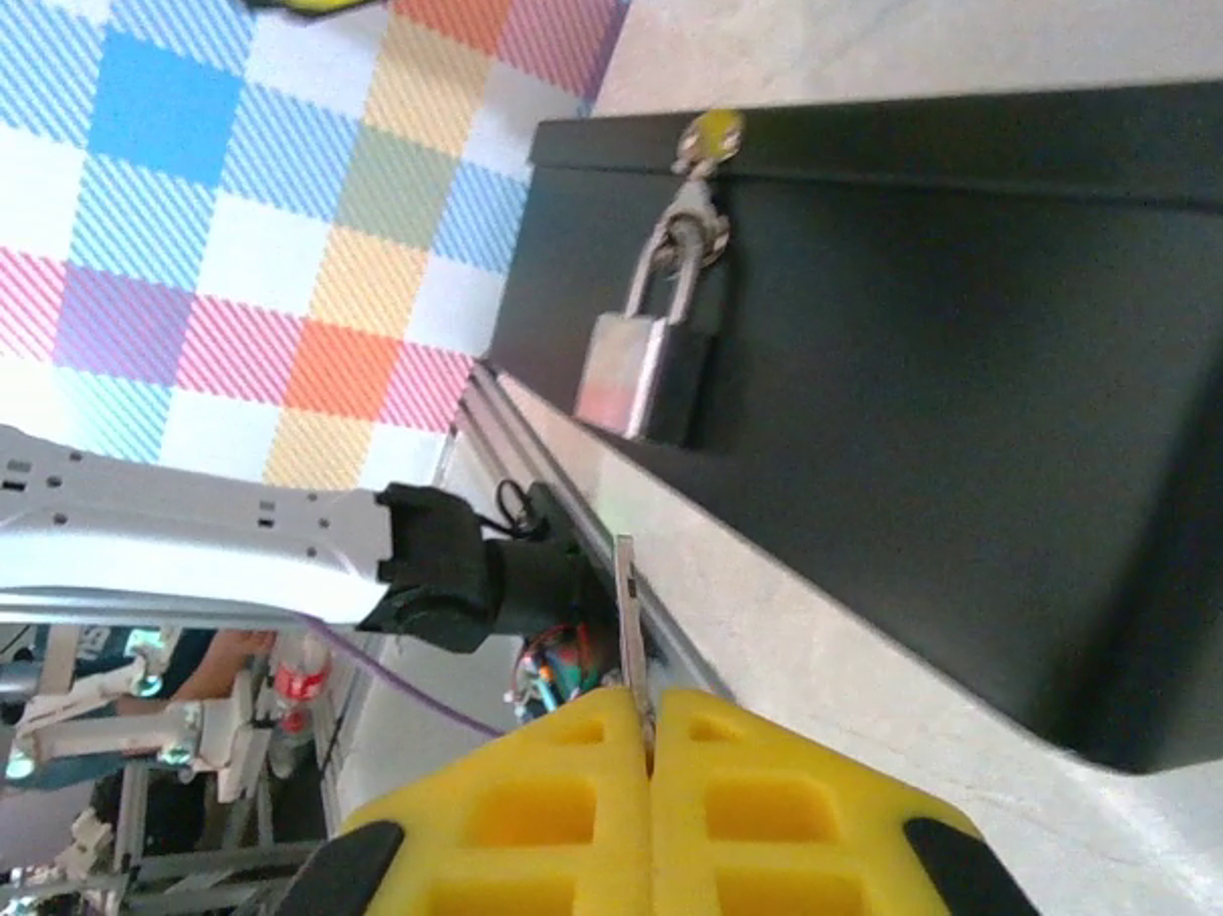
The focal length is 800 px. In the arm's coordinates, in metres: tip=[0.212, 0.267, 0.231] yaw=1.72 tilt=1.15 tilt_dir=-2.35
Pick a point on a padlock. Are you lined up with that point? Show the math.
Padlock: pixel (642, 362)
Where the gripper would land if it went straight down: (904, 730)
Offset right in the image ≈ -0.042 m
Offset up in the image ≈ 0.074 m
Image right, in the arm's axes = (cos(yaw), sin(yaw)) = (cos(1.72), sin(1.72)) = (-0.149, 0.989)
Image up, in the arm's axes = (-sin(yaw), cos(yaw)) = (-0.989, -0.149)
Move = offset right × image right + offset up × image up = -0.042 × (-0.149, 0.989) + 0.074 × (-0.989, -0.149) = (-0.067, -0.053) m
Goal = tip + move = (0.212, 0.267) + (-0.067, -0.053) = (0.145, 0.214) m
Length of the move = √((-0.067)² + (-0.053)²) = 0.085 m
Lined up (within 0.02 m)? 0.085 ≥ 0.02, so no
